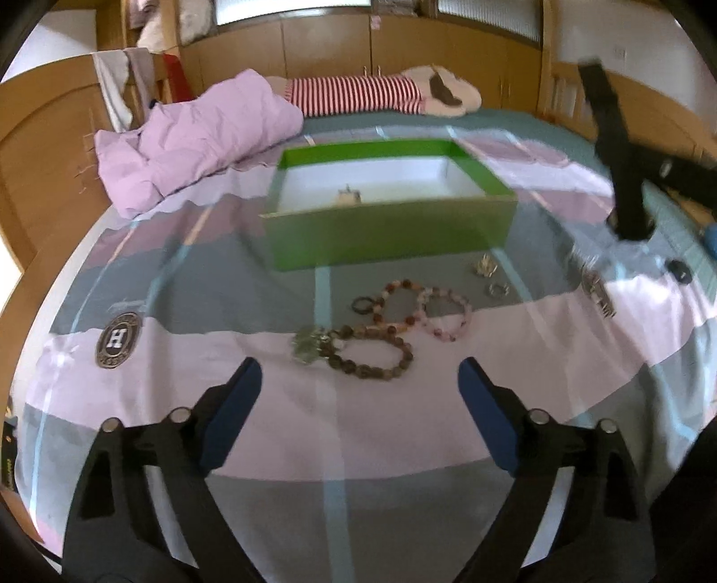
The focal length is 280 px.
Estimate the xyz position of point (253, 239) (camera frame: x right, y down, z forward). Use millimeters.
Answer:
(-134, -57, 329)

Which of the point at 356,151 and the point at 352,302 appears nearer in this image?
the point at 352,302

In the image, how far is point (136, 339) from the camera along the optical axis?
22.3 centimetres

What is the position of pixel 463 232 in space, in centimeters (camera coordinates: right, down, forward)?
(11.2, -5.6, 27.9)

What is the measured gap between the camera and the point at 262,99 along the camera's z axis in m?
0.564

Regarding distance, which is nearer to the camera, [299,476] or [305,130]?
[299,476]

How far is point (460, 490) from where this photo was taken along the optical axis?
13.4cm

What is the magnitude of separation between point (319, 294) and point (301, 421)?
12.4cm

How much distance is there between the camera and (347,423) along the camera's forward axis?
17.6 cm

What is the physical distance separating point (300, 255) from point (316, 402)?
0.150 m

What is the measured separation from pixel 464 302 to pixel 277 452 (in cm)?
20.4

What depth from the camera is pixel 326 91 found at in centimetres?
82.6

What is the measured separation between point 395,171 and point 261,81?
21.29 inches

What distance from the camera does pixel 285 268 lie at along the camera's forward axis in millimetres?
287

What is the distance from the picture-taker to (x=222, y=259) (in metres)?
0.306

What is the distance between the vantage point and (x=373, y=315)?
0.244 meters

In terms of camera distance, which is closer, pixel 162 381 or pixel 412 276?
pixel 162 381
